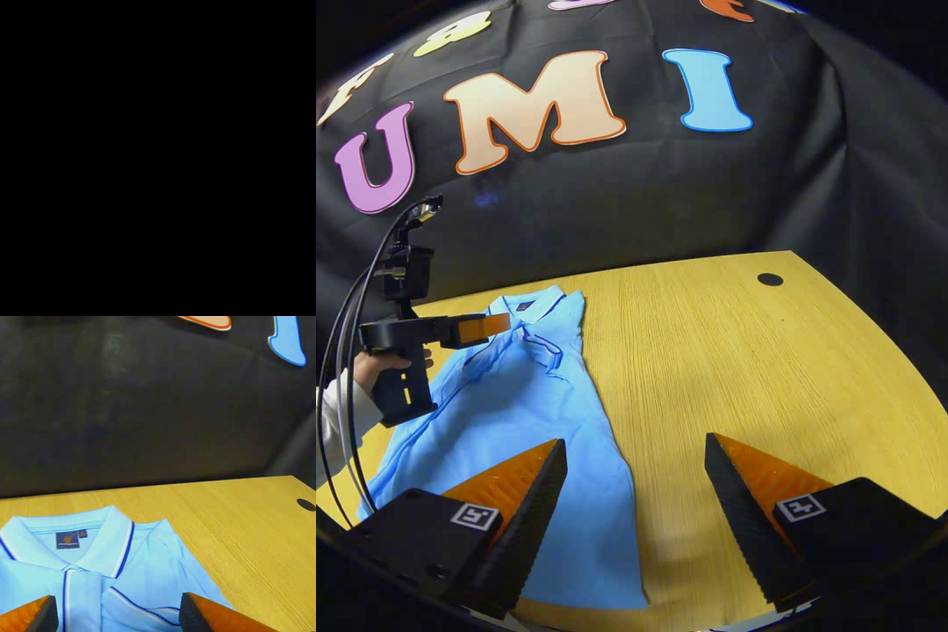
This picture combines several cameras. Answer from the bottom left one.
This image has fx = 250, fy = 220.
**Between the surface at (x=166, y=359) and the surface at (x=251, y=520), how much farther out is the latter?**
4.8 centimetres, approximately.

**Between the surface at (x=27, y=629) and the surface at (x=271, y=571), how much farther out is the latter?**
17.1 centimetres, approximately.

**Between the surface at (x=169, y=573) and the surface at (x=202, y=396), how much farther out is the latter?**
11.8 centimetres, approximately.

